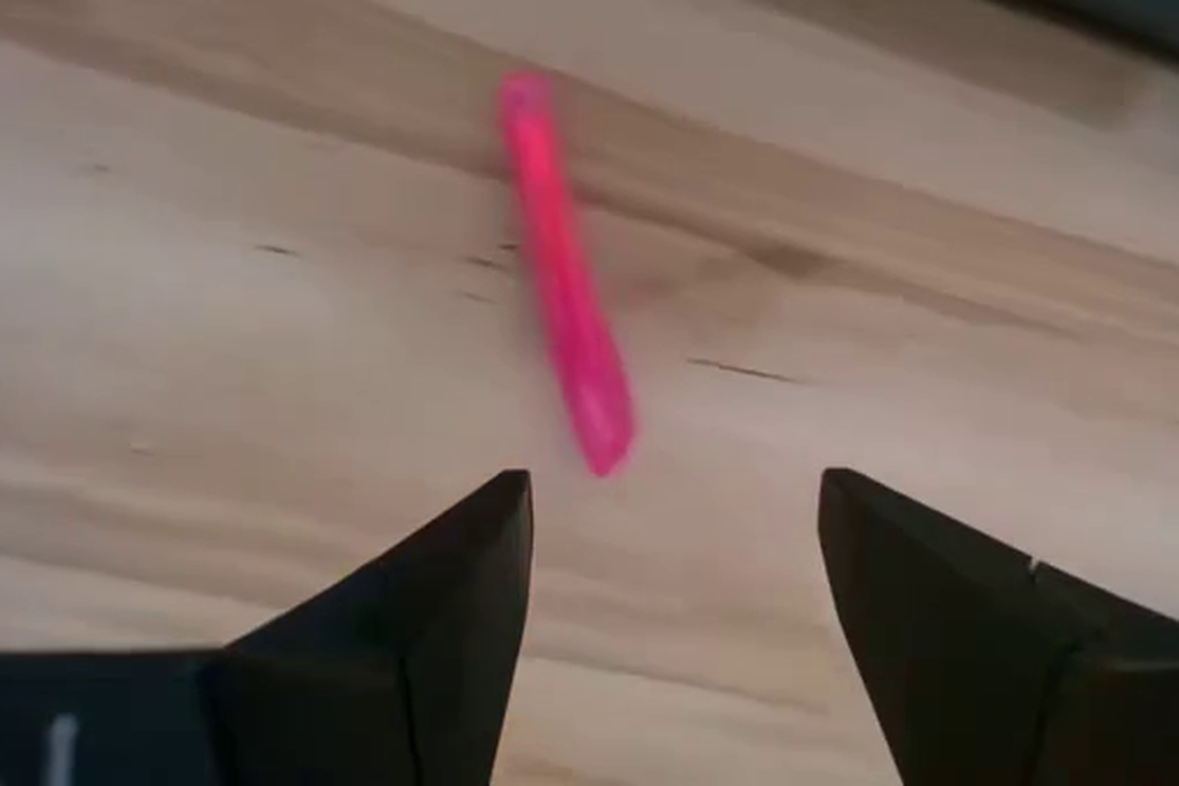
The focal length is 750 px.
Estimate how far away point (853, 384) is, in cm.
18.1
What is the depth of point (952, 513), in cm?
19.4
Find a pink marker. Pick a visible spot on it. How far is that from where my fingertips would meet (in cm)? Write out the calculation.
Where the fingertips would meet: pixel (684, 508), depth ≈ 11.0 cm
Pink marker: pixel (580, 341), depth ≈ 16.6 cm
Ahead = object depth - fingertip depth = 16.6 - 11.0 = 5.6 cm
Right of the fingertips ≈ -1.8 cm
Down from the fingertips ≈ -2.7 cm
Distance = √(ahead² + right² + down²) = √(5.6² + (-1.8)² + (-2.7)²) = 6.5 cm
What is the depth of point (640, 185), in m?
0.16
